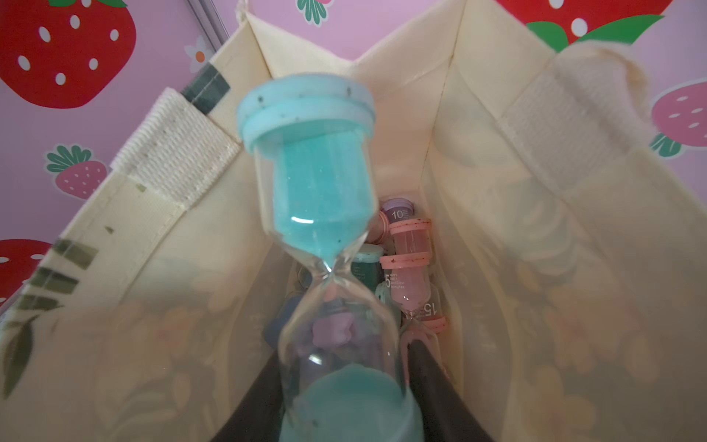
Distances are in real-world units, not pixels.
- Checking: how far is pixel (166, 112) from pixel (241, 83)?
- 3.8 centimeters
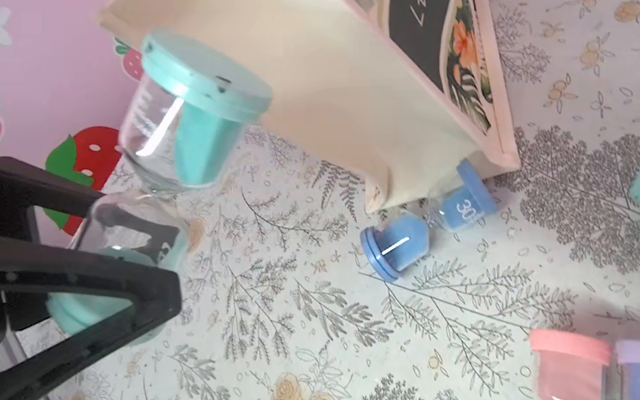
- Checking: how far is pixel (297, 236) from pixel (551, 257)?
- 23.0 centimeters
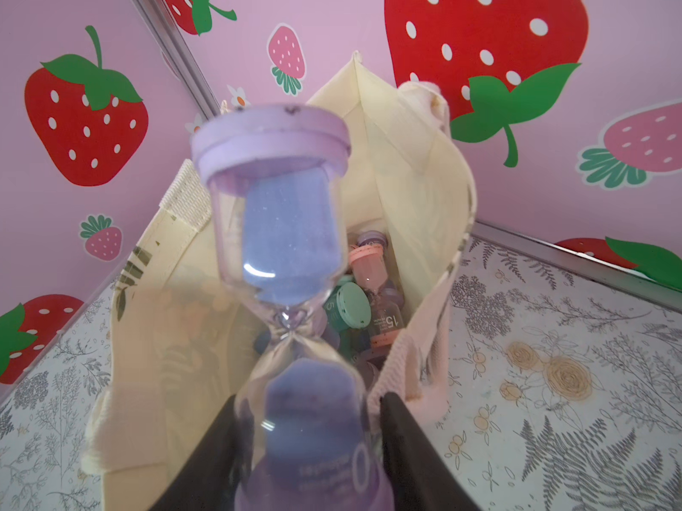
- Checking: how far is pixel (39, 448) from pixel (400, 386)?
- 56.4 centimeters
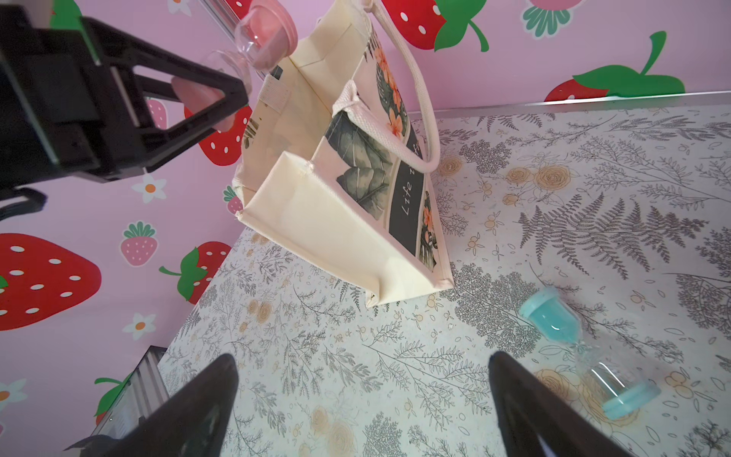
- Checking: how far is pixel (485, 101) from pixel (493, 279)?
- 32.3 centimeters
